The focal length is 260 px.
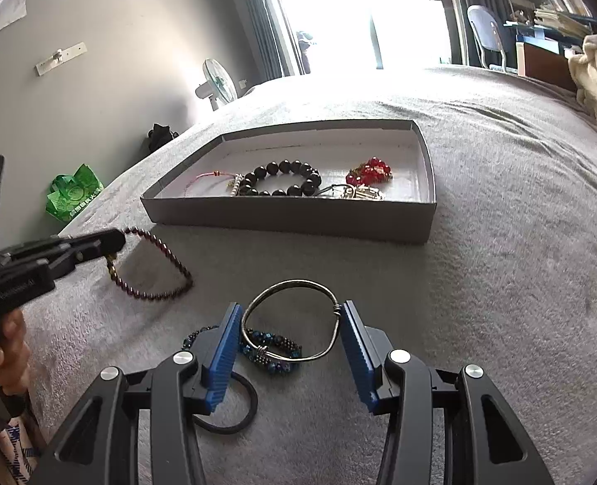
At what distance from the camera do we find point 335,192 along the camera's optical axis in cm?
24.2

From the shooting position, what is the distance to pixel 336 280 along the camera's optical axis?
0.543ft

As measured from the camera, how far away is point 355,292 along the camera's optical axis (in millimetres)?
155

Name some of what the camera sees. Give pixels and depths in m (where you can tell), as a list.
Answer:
- blue beaded bracelet (271, 351)
- dark red bead bracelet (155, 261)
- grey box tray (292, 220): 0.197 m
- black bead bracelet (282, 178)
- green bag (74, 195): 0.917 m
- silver wire bangle (292, 319)

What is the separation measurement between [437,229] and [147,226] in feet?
1.009

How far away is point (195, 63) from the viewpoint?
1553mm

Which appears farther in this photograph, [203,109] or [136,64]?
[203,109]

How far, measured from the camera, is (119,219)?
1.036ft

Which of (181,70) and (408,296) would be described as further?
(181,70)

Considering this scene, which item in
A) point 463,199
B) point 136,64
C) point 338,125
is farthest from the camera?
point 136,64

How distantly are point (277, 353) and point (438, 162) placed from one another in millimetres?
257

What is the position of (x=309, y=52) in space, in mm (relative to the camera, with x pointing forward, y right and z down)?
(2325, 150, -2158)

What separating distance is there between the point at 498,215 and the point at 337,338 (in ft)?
0.567

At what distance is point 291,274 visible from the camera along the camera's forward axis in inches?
6.96

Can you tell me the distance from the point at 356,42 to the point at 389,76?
2111 millimetres

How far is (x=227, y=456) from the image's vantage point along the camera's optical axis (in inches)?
3.28

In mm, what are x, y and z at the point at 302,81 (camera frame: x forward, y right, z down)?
(841, 21, -617)

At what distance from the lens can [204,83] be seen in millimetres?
1533
